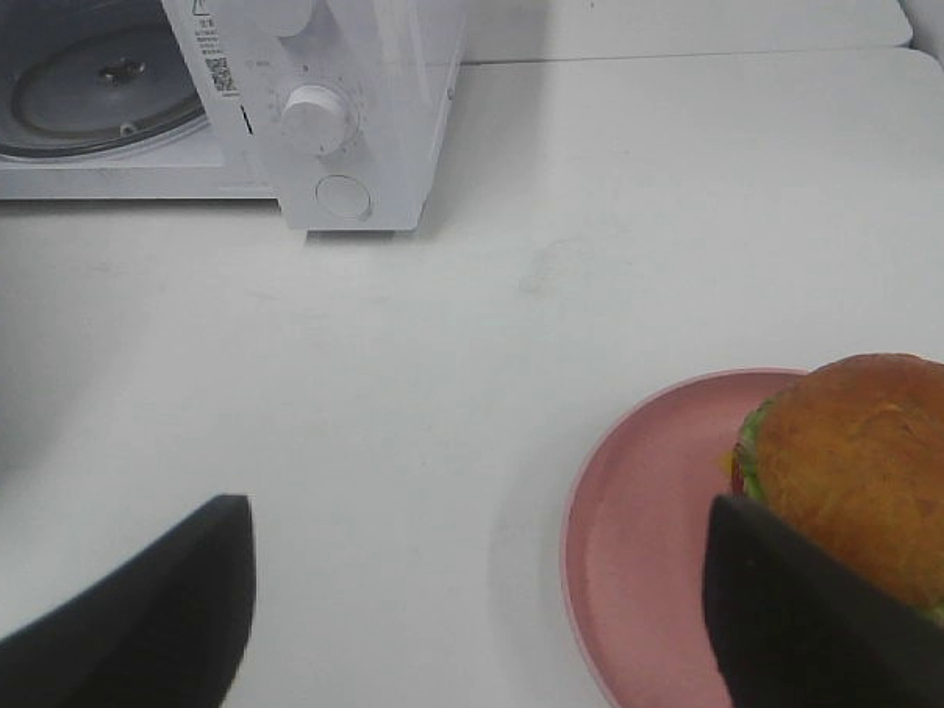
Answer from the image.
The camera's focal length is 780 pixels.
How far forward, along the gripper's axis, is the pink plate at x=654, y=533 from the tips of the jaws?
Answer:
21.7 cm
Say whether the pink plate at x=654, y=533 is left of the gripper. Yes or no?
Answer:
No
